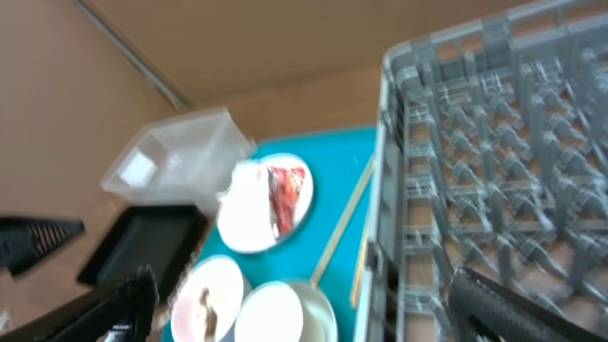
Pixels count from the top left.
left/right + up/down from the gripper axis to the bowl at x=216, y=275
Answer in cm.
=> left 12.9 centimeters, down 26.4 centimeters
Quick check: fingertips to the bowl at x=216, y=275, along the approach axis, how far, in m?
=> approx. 0.279 meters
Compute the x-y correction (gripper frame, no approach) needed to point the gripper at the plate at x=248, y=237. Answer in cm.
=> left 8.9 centimeters, down 24.0 centimeters
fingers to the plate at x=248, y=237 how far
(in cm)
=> approx. 42.5 centimeters
